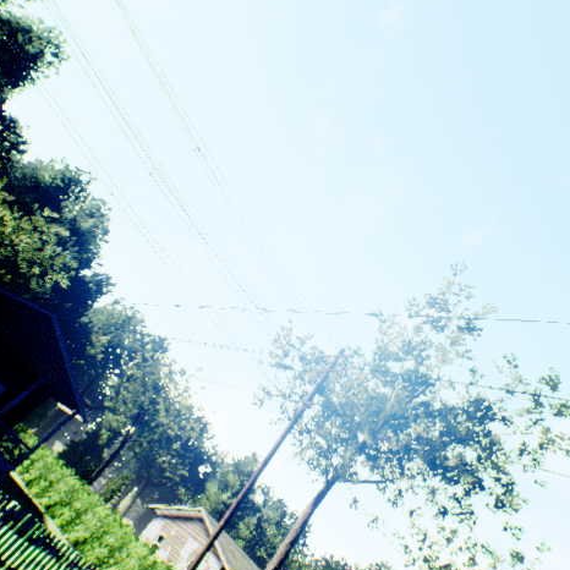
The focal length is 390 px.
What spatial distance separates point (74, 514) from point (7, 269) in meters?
48.7

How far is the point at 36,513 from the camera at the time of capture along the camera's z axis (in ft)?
76.5

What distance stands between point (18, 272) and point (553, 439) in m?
70.6

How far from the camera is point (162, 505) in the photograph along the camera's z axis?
37.8 m

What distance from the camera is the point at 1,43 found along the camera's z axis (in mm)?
50620

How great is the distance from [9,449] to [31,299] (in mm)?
44210

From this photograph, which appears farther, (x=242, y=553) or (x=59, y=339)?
(x=242, y=553)

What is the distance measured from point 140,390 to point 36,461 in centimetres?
3707

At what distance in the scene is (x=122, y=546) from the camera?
69.5ft

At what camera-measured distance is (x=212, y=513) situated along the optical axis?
239 feet

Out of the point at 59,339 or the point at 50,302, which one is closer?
the point at 59,339

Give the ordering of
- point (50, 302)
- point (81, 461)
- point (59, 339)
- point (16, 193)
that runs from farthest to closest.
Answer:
point (81, 461) → point (16, 193) → point (50, 302) → point (59, 339)

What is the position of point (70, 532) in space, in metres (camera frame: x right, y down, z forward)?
(-12.33, 14.31, 23.91)

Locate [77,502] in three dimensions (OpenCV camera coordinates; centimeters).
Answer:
(-1281, 1349, 2565)

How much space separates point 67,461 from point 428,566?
227 ft

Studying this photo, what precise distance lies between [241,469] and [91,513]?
59.1 metres

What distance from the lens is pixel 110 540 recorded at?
71.4 feet

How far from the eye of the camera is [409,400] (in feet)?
67.2

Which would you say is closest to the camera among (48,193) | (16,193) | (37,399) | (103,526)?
(103,526)

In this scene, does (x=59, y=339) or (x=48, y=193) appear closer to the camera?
(x=59, y=339)

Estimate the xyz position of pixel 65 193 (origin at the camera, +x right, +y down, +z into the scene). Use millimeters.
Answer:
(-40716, -17249, 75221)

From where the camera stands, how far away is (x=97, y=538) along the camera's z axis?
22.6 metres

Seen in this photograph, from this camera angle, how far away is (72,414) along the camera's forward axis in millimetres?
21722
